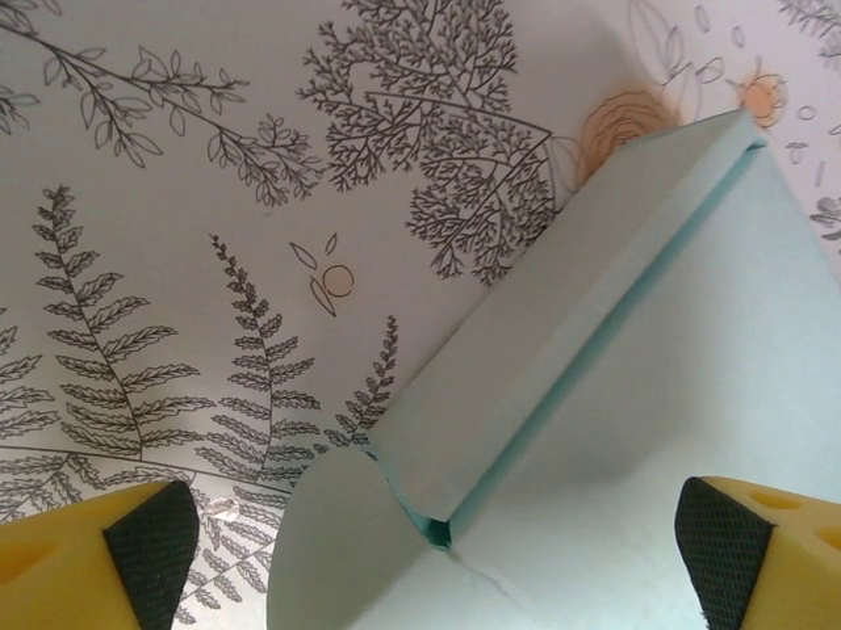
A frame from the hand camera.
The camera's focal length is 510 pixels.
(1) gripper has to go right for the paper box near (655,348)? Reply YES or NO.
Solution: YES
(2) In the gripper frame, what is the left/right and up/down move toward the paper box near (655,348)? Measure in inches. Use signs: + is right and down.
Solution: [1.7, -0.9]
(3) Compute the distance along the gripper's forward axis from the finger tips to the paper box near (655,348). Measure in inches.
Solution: 0.7
